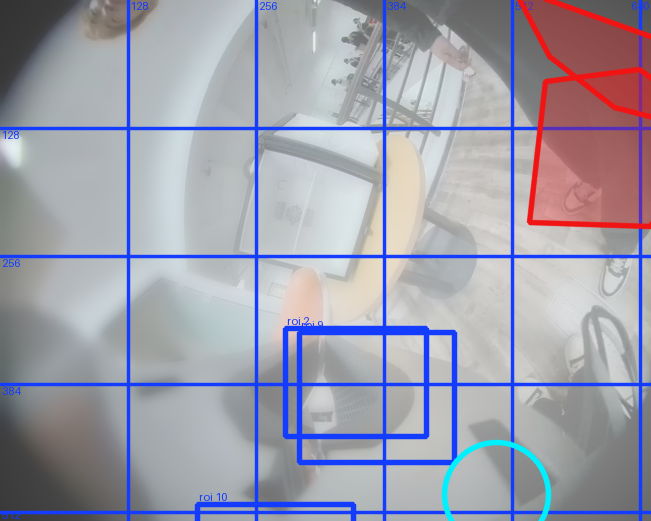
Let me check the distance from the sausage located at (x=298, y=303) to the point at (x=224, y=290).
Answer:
152.9 cm
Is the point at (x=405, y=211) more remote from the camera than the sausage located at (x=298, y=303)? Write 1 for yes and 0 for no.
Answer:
1
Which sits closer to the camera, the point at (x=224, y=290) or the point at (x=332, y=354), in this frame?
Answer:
the point at (x=332, y=354)
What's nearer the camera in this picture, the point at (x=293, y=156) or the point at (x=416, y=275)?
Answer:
the point at (x=293, y=156)
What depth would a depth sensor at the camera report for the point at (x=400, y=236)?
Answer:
38.4 cm
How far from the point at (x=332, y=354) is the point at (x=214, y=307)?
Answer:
170.7 cm
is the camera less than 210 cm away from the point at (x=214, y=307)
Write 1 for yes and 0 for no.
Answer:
1
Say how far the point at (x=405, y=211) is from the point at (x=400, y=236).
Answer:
7.3 cm
